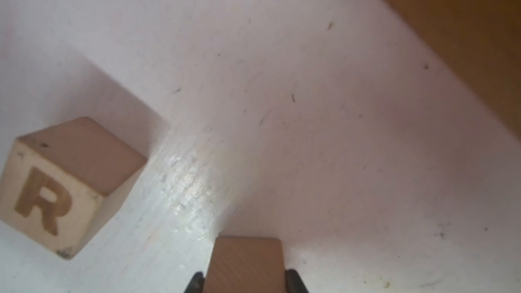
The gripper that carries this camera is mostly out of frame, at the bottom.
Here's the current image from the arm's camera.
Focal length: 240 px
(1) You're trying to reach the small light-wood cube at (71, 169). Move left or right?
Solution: Left.
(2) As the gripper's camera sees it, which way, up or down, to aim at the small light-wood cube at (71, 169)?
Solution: Up.
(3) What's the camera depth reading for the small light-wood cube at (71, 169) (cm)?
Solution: 7.3 cm.
